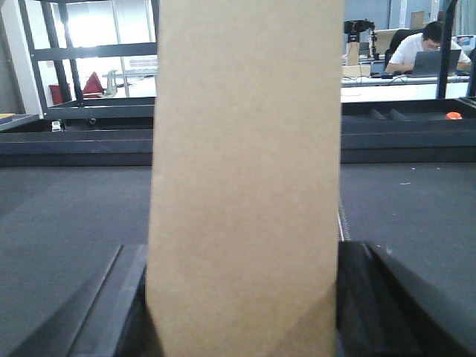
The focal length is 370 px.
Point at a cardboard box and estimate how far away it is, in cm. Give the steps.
Position in the image: (245, 149)
Edges: (153, 175), (339, 180)
Span in the image = √((339 − 153)² + (180 − 175)²) = 186 px
True span ≈ 4.7 cm
Depth = focal length × true span / span in the image = 370 × 4.7 / 186 = 9.3 cm
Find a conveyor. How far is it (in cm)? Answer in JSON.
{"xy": [67, 208], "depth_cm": 82.9}
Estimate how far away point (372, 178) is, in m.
0.90
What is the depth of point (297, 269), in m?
0.09
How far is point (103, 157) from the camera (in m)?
1.12
